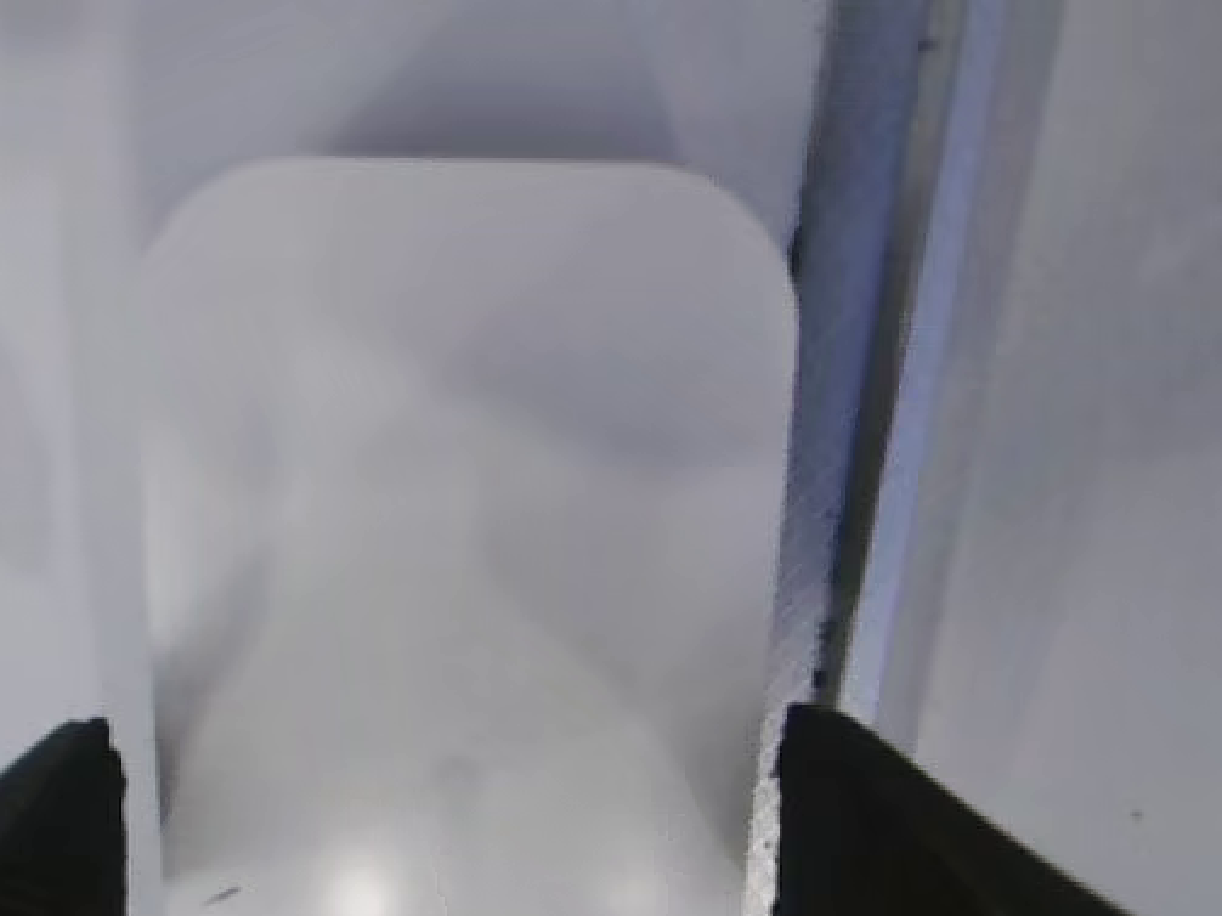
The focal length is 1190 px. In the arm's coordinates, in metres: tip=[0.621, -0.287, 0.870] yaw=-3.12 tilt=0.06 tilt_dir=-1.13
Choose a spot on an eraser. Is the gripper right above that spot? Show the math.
Eraser: at (457, 608)
Going straight down, the gripper lands at: (446, 744)
Offset right in the picture ≈ 0.001 m
Offset up in the picture ≈ 0.015 m
Picture right, in the arm's axes = (cos(yaw), sin(yaw)) = (cos(-3.12), sin(-3.12)) = (-1.000, -0.022)
Picture up, in the arm's axes = (-sin(yaw), cos(yaw)) = (0.022, -1.000)
Move = offset right × picture right + offset up × picture up = 0.001 × (-1.000, -0.022) + 0.015 × (0.022, -1.000) = (-0.001, -0.015) m
New position = tip + move = (0.621, -0.287) + (-0.001, -0.015) = (0.620, -0.302) m
Distance to move = √((-0.001)² + (-0.015)²) = 0.015 m
Lined up (within 0.02 m)? 0.015 < 0.02, so yes
